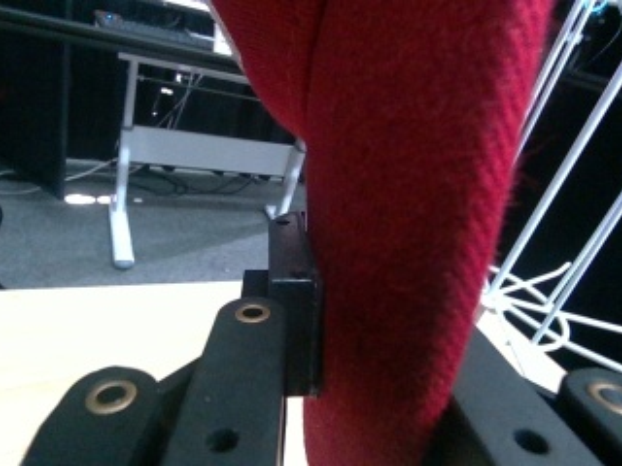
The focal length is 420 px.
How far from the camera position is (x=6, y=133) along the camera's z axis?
1465mm

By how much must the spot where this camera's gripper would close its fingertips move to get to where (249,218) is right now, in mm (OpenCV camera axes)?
(-290, -74, 1838)

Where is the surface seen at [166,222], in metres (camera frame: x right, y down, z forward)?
(-0.599, -0.044, 1.694)

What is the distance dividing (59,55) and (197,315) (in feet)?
3.697

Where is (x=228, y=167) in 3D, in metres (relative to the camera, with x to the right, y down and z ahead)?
(-0.350, -0.274, 1.750)

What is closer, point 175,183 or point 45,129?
point 45,129

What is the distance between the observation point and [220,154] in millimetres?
1696

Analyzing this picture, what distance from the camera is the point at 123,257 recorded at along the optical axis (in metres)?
1.366

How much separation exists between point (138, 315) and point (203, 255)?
1.146 m

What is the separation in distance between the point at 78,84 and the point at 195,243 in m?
0.834

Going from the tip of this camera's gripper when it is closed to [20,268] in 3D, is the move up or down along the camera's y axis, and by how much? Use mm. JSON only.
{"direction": "down", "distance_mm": 105}

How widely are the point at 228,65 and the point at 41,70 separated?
2.243ft

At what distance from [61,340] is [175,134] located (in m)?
1.309

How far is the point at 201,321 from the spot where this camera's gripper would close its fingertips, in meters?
0.399

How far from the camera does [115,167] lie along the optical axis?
1890 mm

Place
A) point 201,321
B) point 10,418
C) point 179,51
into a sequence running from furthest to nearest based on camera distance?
point 179,51 > point 201,321 > point 10,418

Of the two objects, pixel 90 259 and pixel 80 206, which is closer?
pixel 90 259

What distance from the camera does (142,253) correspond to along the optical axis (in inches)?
57.81

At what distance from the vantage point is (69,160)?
180.1 centimetres

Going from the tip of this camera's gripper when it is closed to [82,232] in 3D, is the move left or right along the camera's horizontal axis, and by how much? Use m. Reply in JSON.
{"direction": "left", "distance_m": 0.835}

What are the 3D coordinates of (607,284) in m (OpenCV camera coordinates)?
(0.819, 0.143, 1.233)

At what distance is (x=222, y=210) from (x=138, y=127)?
22.08 inches

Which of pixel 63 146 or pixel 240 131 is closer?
pixel 63 146

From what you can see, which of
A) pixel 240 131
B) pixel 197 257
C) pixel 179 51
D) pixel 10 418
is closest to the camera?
pixel 10 418

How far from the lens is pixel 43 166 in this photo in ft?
4.618

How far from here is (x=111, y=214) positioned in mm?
1554

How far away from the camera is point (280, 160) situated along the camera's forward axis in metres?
1.826
